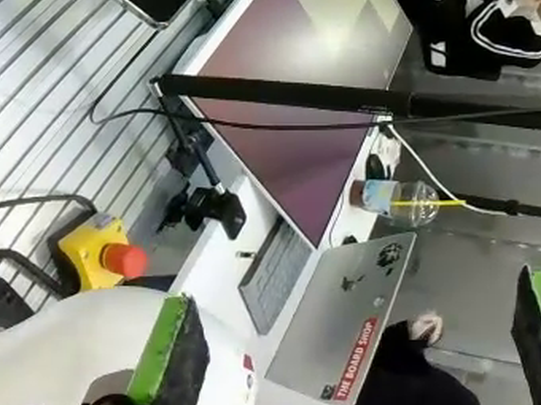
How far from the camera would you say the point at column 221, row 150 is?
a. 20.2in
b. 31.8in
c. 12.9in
b

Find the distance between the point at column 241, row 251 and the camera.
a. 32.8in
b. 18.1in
a

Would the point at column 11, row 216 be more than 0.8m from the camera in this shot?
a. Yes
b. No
b

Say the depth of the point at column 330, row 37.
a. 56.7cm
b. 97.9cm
b

